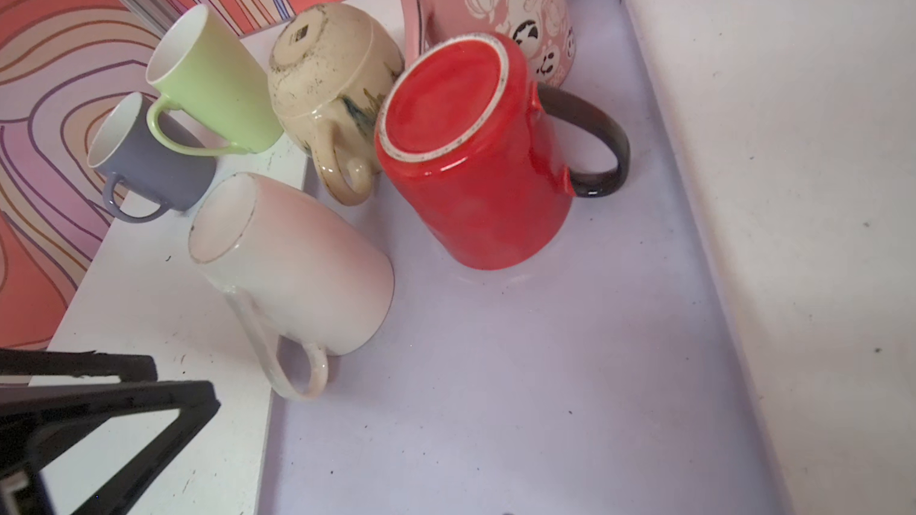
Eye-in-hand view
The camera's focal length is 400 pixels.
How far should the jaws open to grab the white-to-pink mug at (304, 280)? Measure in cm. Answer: About 7.5 centimeters
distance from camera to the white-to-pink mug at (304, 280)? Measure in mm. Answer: About 221 millimeters
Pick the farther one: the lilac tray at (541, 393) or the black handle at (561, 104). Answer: The lilac tray
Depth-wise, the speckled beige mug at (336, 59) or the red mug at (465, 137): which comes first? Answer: The red mug
